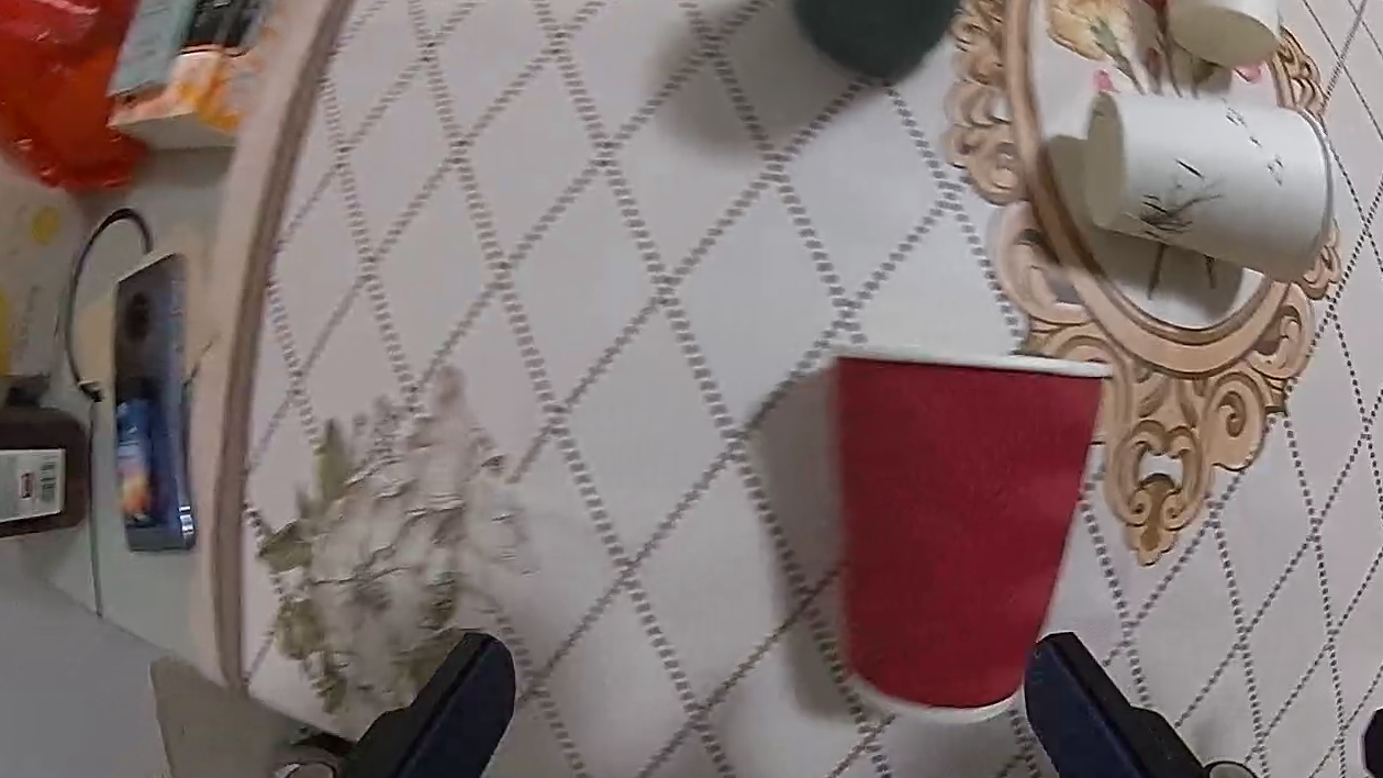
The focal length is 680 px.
Locate a red paper cup and estimate the distance from the camera (cm). Don't guess: give skip if it isn't shown.
(x=955, y=531), 17.3 cm
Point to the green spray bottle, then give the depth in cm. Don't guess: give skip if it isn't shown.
skip
